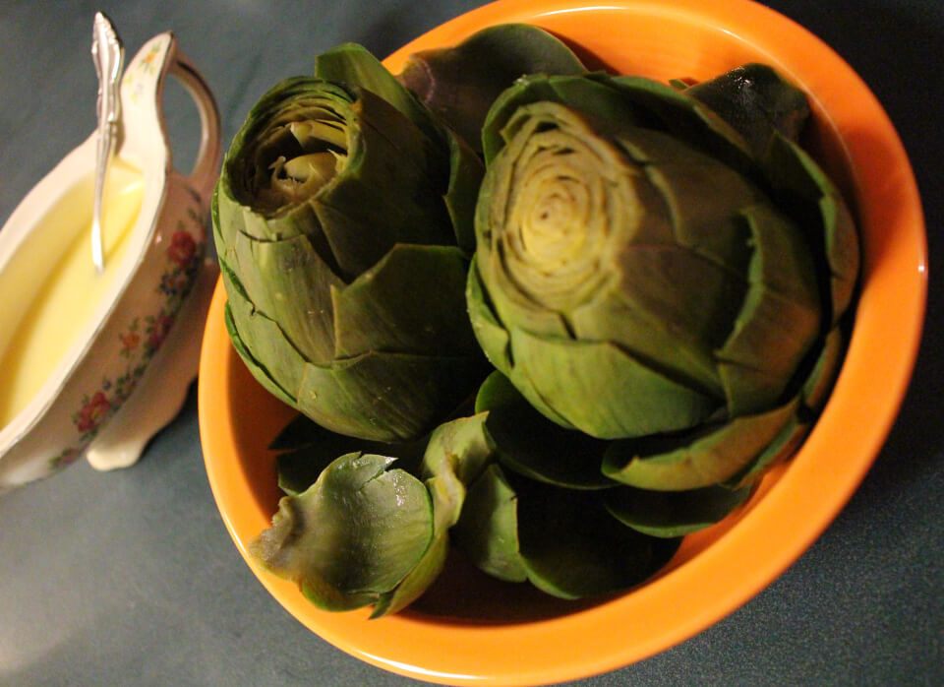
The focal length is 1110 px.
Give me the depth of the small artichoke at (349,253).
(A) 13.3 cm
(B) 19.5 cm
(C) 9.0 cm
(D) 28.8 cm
(D)
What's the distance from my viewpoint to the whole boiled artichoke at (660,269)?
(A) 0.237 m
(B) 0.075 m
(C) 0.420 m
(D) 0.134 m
(A)
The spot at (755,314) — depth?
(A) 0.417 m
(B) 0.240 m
(B)
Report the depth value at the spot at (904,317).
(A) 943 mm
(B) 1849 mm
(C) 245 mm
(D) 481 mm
(C)
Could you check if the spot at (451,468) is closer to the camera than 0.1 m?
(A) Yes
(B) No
(B)
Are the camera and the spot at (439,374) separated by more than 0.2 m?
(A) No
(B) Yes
(B)
